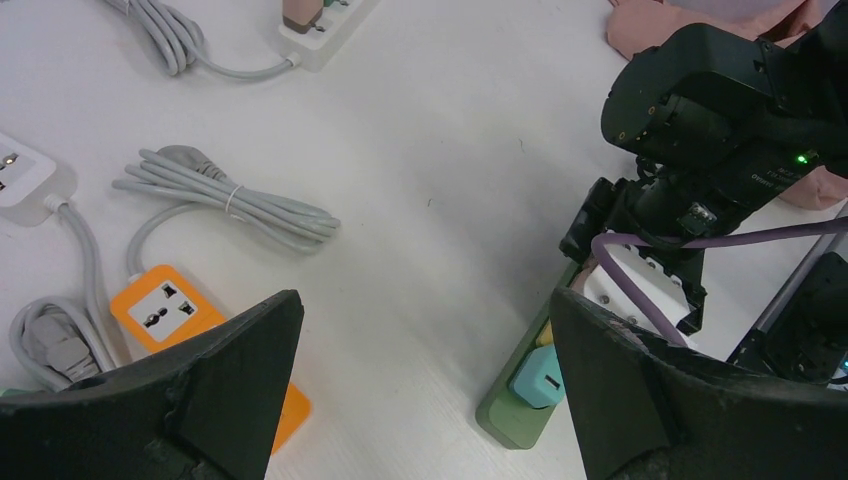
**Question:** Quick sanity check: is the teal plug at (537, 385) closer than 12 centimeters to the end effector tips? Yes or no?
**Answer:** No.

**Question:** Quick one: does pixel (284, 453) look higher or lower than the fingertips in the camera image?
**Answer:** Lower.

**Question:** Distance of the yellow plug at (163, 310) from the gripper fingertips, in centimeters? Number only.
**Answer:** 24.7

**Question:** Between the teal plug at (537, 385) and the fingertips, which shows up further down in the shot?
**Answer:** The teal plug at (537, 385).

